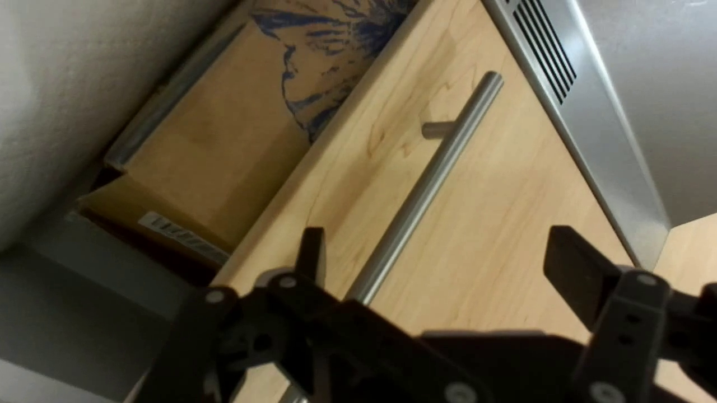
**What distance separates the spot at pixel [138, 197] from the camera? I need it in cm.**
19.3 cm

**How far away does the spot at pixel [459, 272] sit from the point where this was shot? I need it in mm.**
263 mm

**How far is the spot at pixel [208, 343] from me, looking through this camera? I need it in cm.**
9.0 cm

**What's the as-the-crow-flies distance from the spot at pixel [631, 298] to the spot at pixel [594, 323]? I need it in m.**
0.026 m

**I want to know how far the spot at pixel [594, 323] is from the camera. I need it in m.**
0.129 m

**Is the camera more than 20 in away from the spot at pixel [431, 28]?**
No

